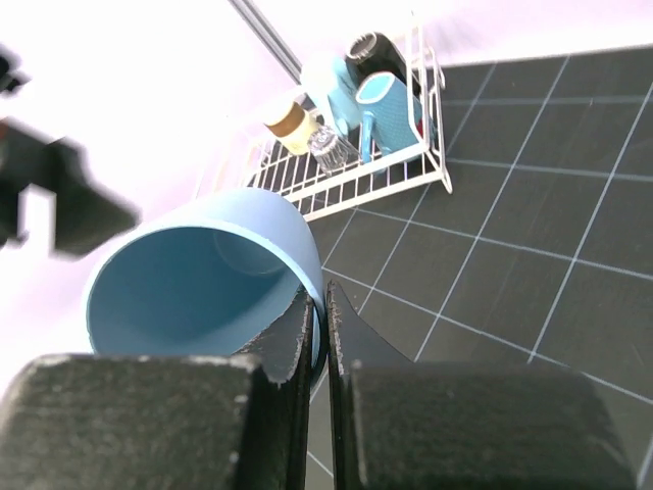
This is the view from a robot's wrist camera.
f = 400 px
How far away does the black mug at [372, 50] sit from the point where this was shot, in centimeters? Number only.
54.1
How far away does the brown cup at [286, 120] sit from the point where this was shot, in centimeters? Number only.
66.5
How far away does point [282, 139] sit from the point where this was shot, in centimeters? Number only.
70.0
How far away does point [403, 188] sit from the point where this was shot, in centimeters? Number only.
53.5
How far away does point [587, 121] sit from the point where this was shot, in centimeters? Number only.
47.9
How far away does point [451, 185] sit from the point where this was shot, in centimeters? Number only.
54.8
